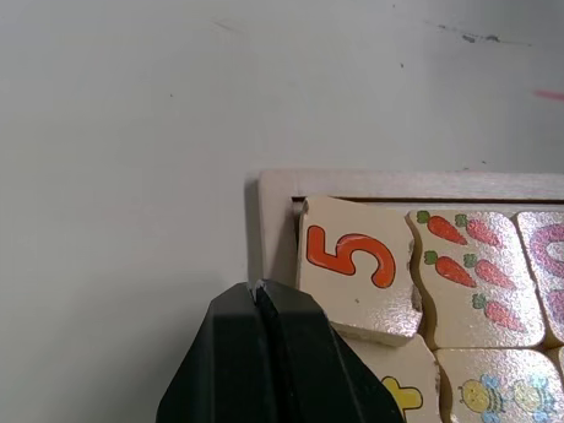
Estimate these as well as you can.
1.6 cm of clearance, enough for the tile at x=354, y=245?
Nope
How far does the tile at x=354, y=245 lie from the point of view of this shot? (in centimetres) Just the number.
11.9
